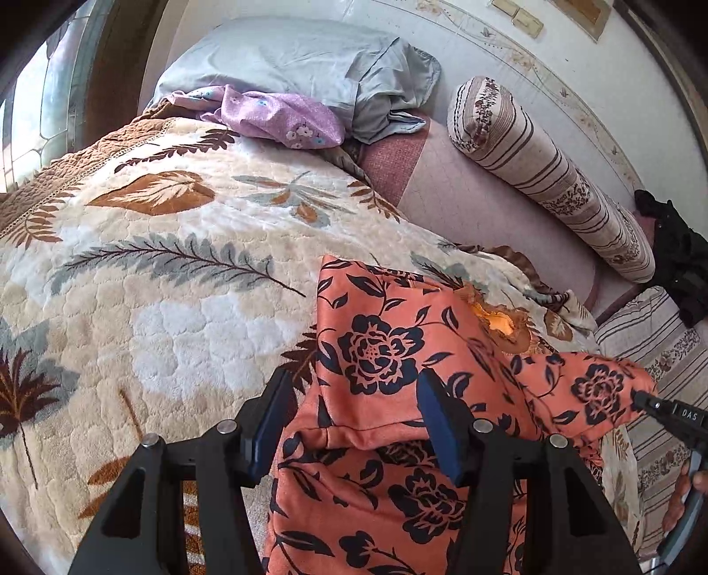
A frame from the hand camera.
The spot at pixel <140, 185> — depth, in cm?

24.2 centimeters

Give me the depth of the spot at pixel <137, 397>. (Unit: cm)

12.2 centimeters

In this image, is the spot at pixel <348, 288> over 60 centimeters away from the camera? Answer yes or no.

no

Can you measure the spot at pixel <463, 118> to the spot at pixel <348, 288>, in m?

0.399 meters

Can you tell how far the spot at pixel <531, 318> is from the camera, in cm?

44.1 centimeters

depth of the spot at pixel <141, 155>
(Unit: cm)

28.0 centimeters

